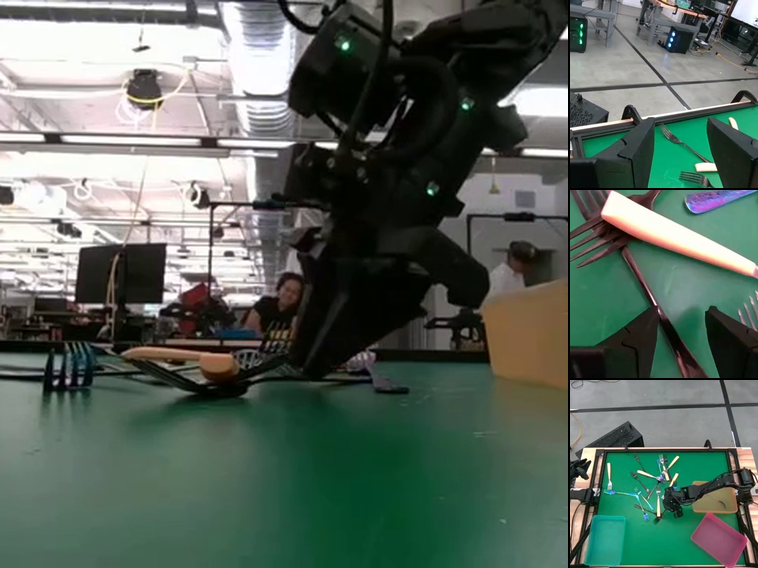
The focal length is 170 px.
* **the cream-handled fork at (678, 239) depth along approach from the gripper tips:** 0.01 m.
